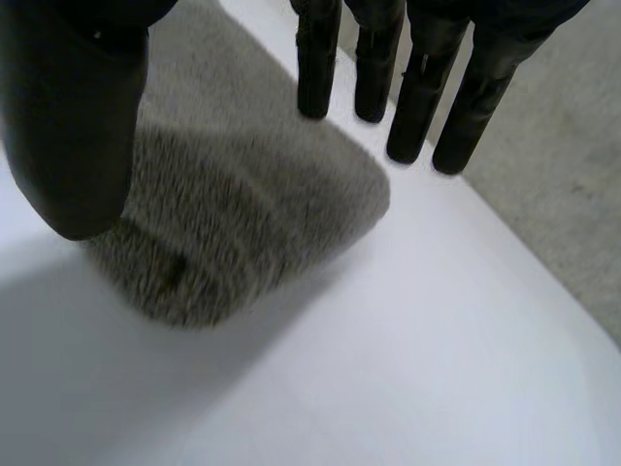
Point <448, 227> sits 18 in from the camera.
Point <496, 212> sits 24 in from the camera.
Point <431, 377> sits 12 in from the camera.
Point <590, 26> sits 19 in from the camera.
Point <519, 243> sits 23 in from the camera.
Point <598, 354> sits 20 in from the camera.
